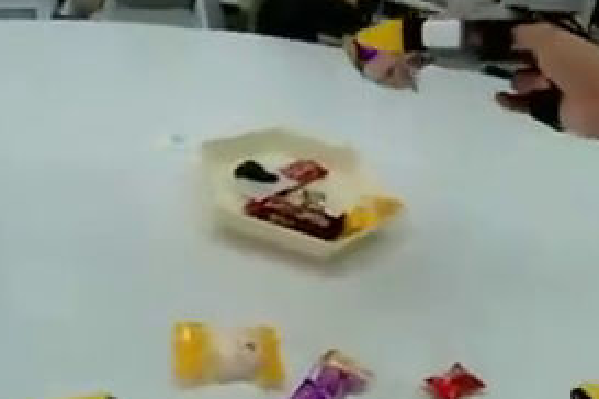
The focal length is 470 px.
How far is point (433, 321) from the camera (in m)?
0.379
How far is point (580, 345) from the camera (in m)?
0.385
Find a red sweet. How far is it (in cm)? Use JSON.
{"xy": [459, 382], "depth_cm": 31.5}
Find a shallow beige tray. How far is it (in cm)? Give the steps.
Pixel: (352, 185)
Opposite edges: (203, 167), (391, 220)
Size in pixels = √((391 − 203)² + (220 − 167)²) = 195 px
Real size ≈ 20.1 cm
Distance = focal length × real size ÷ size in pixels = 470 × 20.1 ÷ 195 = 48.4 cm
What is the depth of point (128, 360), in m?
0.269
